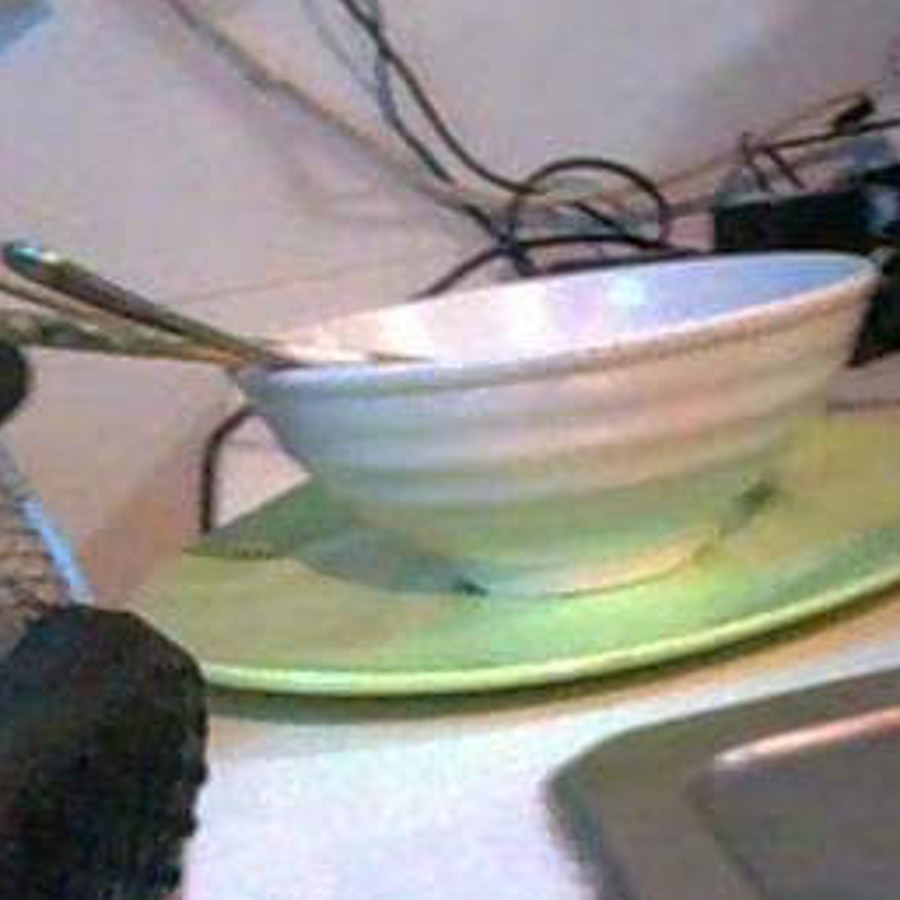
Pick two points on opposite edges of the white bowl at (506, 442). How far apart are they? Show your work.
Real size ≈ 11.8 cm
Edges: (309, 471), (826, 397)
Size in pixels = √((826 − 309)² + (471 − 397)²) = 522 px
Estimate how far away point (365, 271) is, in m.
0.854
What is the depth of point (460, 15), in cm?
82.9
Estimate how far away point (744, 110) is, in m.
0.881
